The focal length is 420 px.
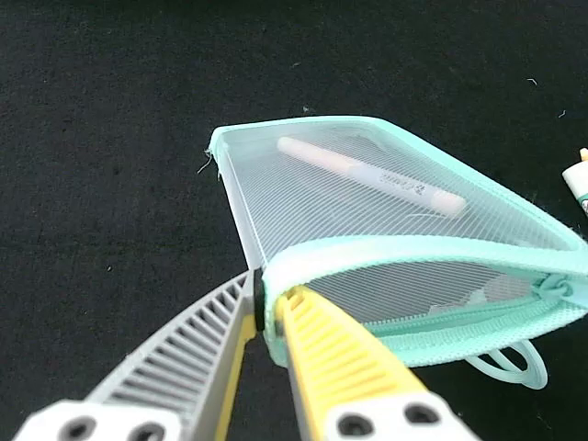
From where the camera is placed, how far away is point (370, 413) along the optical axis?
74 millimetres

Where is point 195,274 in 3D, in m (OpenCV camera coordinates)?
(-0.056, 0.037, 0.263)

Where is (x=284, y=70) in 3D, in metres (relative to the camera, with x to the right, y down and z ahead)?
(0.000, -0.112, 0.323)

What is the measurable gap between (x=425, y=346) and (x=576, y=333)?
0.575 ft

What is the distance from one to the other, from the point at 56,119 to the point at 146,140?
7.0cm

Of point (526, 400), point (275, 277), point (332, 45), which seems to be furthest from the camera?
point (332, 45)

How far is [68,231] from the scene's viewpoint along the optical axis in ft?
0.912

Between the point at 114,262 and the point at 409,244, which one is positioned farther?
the point at 114,262

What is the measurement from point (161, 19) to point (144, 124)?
0.097 metres

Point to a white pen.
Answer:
(367, 177)

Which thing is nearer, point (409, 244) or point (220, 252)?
point (409, 244)

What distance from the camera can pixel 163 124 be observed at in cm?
30.5

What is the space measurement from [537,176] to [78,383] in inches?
12.83

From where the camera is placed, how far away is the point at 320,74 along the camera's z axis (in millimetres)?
322

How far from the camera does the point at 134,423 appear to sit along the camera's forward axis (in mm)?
70

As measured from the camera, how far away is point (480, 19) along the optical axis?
33.9 centimetres

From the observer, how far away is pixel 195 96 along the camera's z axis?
12.33 inches

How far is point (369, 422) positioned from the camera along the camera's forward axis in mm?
73
